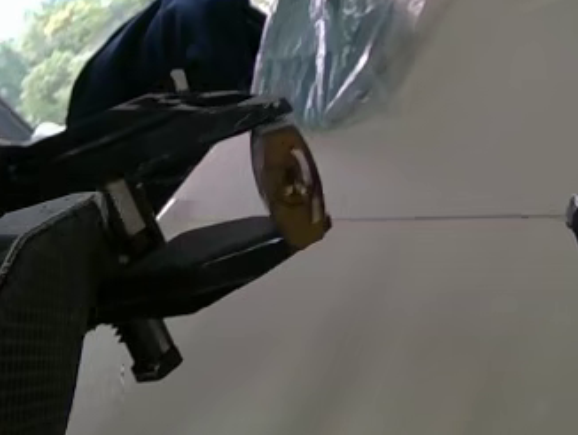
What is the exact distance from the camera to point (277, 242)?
0.171 m

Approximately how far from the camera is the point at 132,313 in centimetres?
18.5

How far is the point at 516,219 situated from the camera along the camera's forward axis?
34.5 centimetres

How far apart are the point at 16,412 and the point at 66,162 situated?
0.362 ft

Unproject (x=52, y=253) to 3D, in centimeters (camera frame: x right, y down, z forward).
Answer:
(-2.8, 0.4, 8.2)

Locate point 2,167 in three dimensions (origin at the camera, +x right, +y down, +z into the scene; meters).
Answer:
(-0.072, -0.013, 0.175)

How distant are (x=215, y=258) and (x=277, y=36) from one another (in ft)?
1.480

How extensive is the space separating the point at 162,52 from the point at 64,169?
35.86 inches

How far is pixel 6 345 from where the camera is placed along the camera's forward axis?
2.71 inches

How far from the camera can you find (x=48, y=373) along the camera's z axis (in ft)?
0.257

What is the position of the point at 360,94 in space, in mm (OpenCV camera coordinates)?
(56, -96, 544)

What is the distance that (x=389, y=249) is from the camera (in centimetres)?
40.2

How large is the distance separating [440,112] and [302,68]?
0.136 meters

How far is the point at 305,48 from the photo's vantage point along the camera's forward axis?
559mm

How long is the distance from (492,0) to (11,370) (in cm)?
50.7

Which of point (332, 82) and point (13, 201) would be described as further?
point (332, 82)

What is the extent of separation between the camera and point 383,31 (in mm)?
551

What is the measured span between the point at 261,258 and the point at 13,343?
4.06 inches

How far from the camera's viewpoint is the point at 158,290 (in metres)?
0.178

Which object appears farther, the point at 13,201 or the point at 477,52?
the point at 477,52
